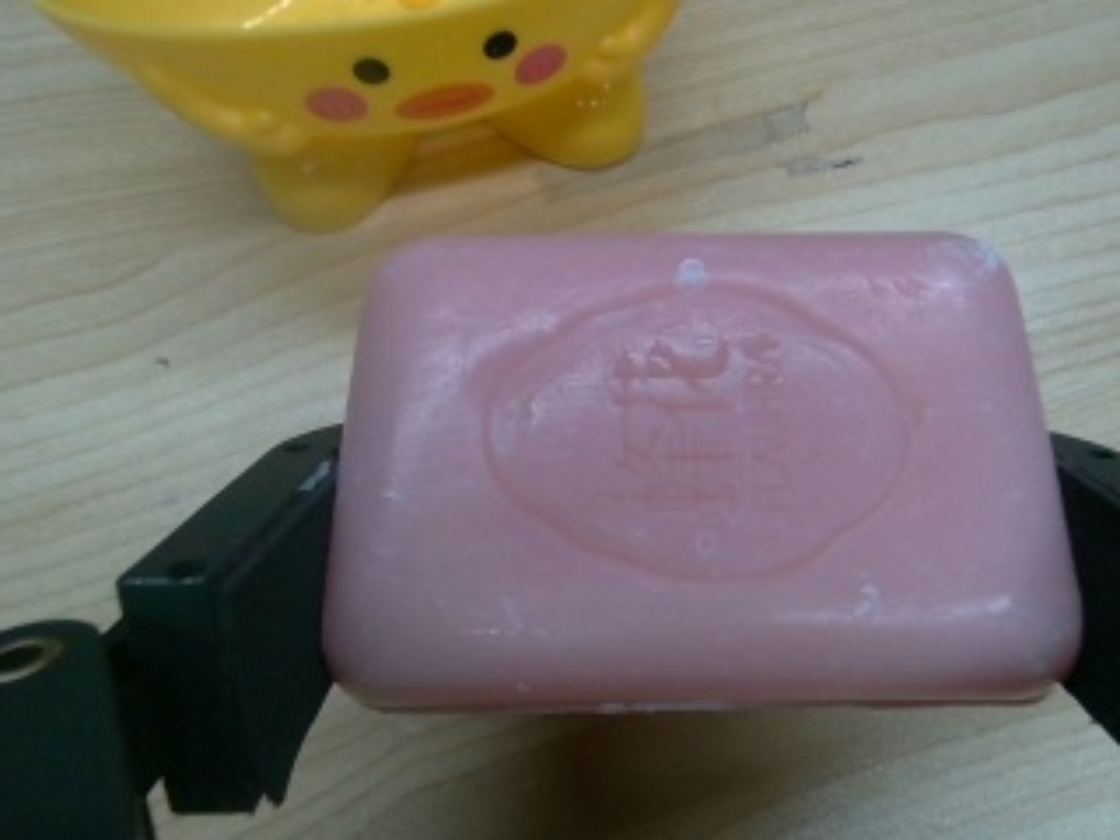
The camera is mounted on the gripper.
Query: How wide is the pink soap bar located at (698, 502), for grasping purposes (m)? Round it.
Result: 0.05 m
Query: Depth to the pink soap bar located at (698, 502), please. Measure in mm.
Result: 75 mm
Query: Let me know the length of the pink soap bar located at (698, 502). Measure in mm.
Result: 74 mm
